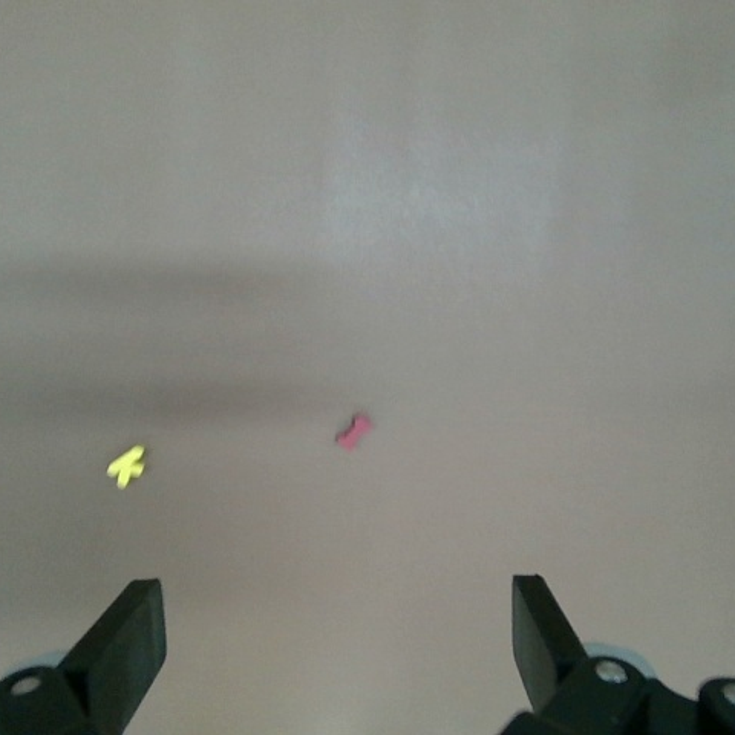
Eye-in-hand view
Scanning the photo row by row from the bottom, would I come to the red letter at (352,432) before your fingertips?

no

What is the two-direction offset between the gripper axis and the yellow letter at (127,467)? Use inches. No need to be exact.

8in to the left, 3in down

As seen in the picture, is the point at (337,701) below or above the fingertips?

below

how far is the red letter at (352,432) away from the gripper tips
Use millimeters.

370mm

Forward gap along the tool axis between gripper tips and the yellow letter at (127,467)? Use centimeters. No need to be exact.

36cm

